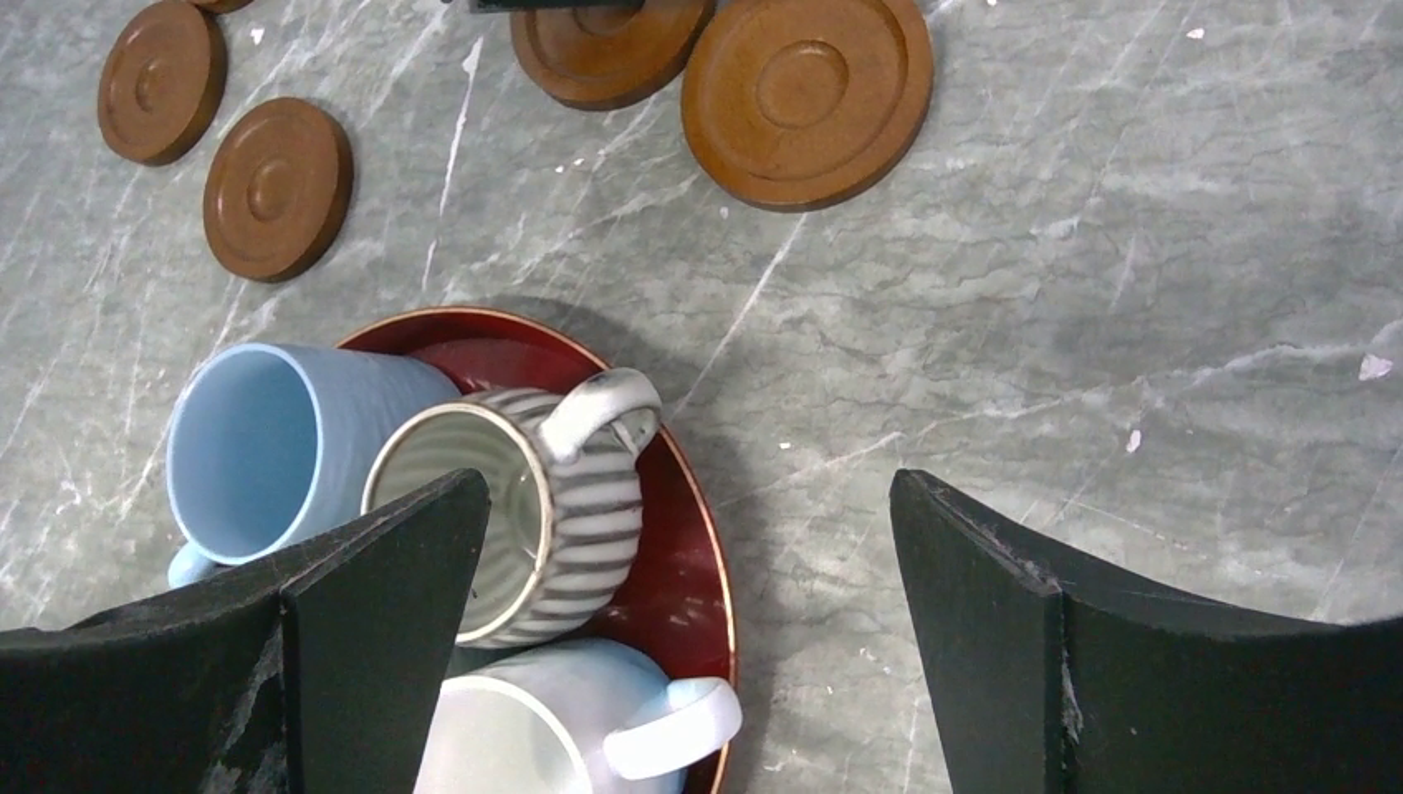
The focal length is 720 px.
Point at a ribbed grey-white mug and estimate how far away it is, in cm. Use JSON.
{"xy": [553, 445], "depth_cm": 25.0}
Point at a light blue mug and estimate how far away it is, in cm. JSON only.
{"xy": [290, 409], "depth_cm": 32.3}
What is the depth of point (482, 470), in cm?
30.5
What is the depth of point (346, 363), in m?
0.304
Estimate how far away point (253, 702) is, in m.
0.076
